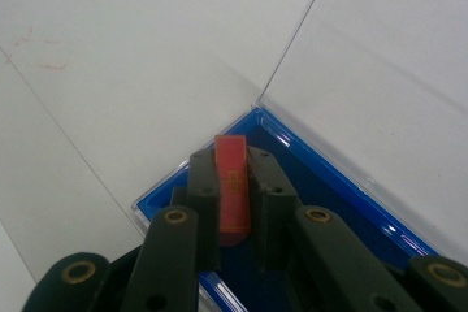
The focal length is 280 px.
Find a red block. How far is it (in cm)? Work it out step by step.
Pixel: (232, 161)
Edges: (230, 135), (235, 244)
Size in the image = sqrt((235 - 230)^2 + (244 - 135)^2) = 109 px
Real size: about 4.1 cm
Distance = focal length * real size / size in the image = 280 * 4.1 / 109 = 10.5 cm
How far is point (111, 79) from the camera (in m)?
0.184
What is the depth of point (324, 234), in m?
0.063
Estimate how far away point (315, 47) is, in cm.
19.1
